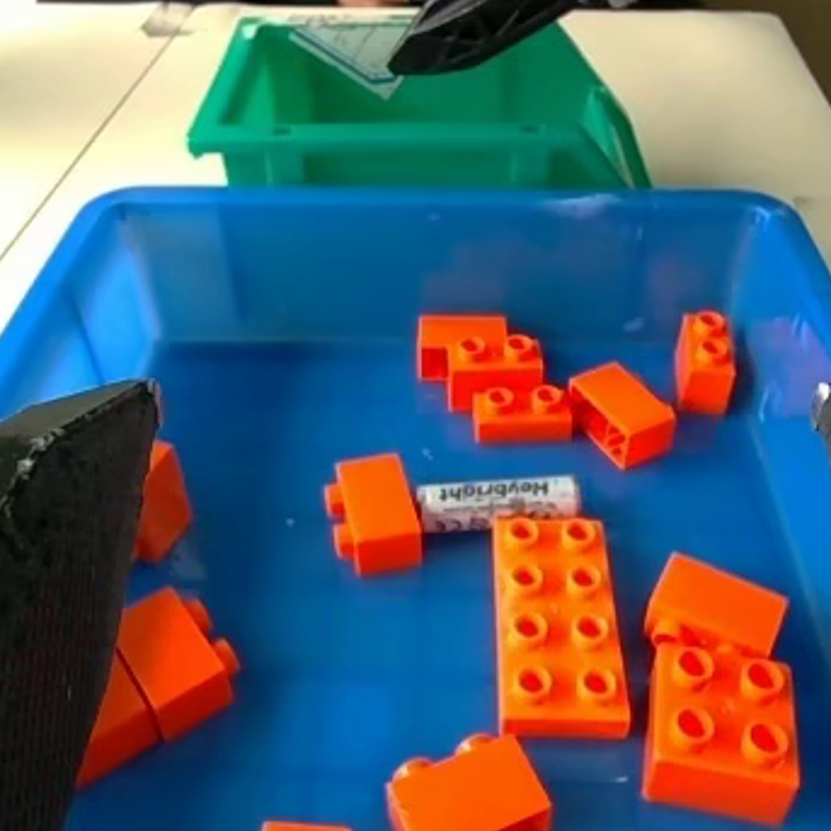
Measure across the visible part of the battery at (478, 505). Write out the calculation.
True size ≈ 4.4 cm
Endpoints: (420, 510), (580, 499)
Size in the image = √((580 - 420)² + (510 - 499)²) = 160 px
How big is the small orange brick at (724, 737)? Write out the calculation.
True size ≈ 3.5 cm
Endpoints: (718, 813), (732, 651)
Size in the image = √((732 - 718)² + (813 - 651)²) = 163 px
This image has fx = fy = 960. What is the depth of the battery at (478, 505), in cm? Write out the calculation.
Depth = focal length · true size / size in the image = 960 · 4.4 / 160 = 26.4 cm
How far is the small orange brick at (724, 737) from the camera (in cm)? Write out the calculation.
Depth = focal length · true size / size in the image = 960 · 3.5 / 163 = 20.6 cm
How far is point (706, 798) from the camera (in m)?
0.206
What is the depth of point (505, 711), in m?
0.218
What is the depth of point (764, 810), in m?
0.204
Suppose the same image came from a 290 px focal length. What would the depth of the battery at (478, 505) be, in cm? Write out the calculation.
Depth = focal length · true size / size in the image = 290 · 4.4 / 160 = 8.0 cm
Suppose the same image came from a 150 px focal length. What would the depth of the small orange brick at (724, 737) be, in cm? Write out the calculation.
Depth = focal length · true size / size in the image = 150 · 3.5 / 163 = 3.2 cm
